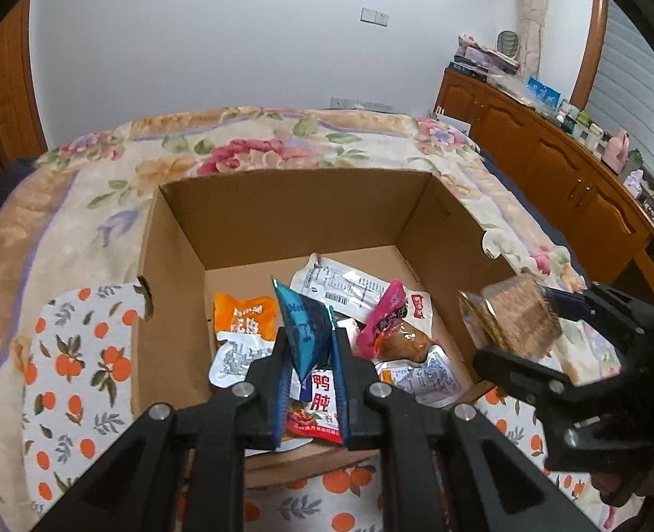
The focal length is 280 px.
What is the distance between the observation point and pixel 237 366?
206mm

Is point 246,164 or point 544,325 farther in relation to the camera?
point 246,164

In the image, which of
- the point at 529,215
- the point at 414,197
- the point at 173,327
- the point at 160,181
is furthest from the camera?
the point at 529,215

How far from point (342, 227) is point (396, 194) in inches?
3.06

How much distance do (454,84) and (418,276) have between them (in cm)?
174.8

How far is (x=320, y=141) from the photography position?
658 mm

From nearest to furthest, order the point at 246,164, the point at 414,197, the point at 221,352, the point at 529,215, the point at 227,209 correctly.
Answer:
the point at 221,352 → the point at 227,209 → the point at 414,197 → the point at 246,164 → the point at 529,215

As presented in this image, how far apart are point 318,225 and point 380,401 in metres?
0.261

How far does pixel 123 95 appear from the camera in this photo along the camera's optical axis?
0.963 metres

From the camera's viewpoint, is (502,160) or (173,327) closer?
(173,327)

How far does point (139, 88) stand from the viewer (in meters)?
0.982

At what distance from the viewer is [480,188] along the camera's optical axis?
660 mm

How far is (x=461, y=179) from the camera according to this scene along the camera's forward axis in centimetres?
66.9

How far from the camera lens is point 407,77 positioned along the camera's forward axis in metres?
1.427

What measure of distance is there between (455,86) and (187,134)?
5.495 ft

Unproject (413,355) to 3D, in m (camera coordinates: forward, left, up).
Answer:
(0.256, -0.087, -0.089)

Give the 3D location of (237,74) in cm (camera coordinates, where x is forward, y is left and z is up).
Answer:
(115.8, 46.3, 102.3)

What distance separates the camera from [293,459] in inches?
7.66

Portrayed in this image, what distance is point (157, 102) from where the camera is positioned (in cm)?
109.5

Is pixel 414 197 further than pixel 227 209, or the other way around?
pixel 414 197

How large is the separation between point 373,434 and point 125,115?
5.706ft

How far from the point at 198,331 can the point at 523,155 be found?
1.566 metres

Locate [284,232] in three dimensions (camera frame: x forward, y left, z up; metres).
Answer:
(0.308, 0.047, 0.038)
